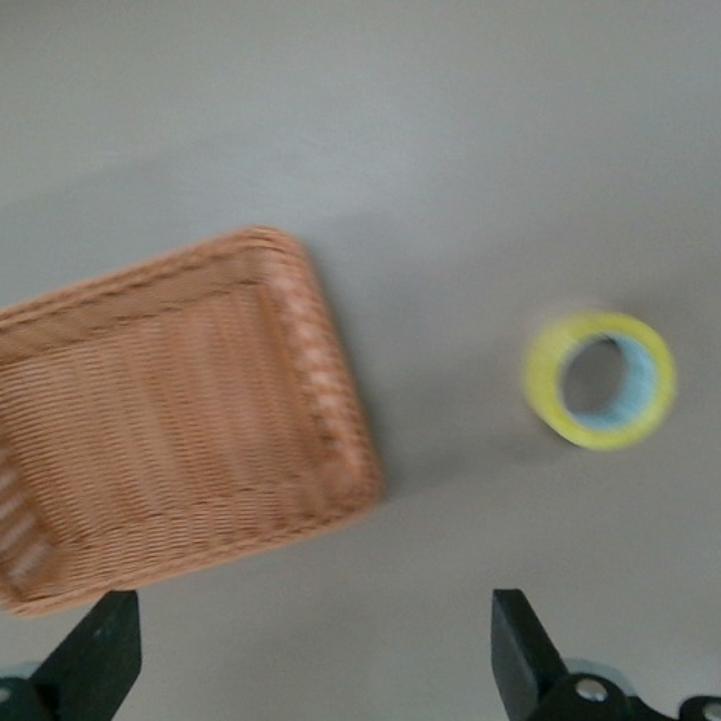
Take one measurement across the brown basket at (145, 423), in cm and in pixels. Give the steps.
True span: about 23.0 cm
Edges: (88, 282), (184, 571)
Span in the image = sqrt((184 - 88)^2 + (571 - 282)^2) = 305 px
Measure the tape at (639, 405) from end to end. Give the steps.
True span: about 12.1 cm
Edges: (524, 381), (675, 381)
Span in the image = 675 - 524 = 151 px
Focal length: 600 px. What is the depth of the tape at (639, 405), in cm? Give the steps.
Distance = focal length * true span / span in the image = 600 * 12.1 / 151 = 48.1 cm
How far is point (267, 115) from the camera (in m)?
0.479
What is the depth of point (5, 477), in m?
0.508
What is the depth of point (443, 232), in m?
0.496
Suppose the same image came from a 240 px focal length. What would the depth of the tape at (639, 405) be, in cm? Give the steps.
Distance = focal length * true span / span in the image = 240 * 12.1 / 151 = 19.2 cm
